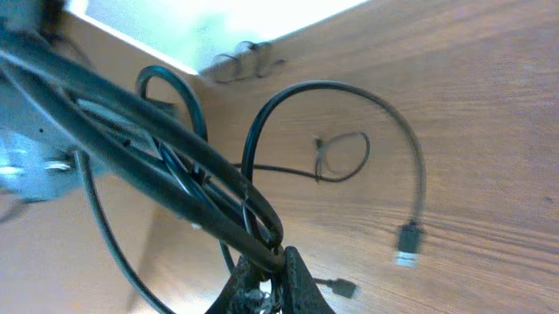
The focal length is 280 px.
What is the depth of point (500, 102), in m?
0.327
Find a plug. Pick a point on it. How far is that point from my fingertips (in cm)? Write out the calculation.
Where the fingertips would meet: at (276, 260), depth ~ 9.5 cm
Plug: at (410, 235), depth ~ 35.4 cm
Ahead = object depth - fingertip depth = 35.4 - 9.5 = 25.9 cm
Right of the fingertips ~ 16.8 cm
Down from the fingertips ~ 6.5 cm
Distance = sqrt(ahead**2 + right**2 + down**2) = sqrt(25.9**2 + 16.8**2 + 6.5**2) = 31.5 cm
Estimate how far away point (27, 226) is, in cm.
70.5
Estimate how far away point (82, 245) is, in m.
0.783
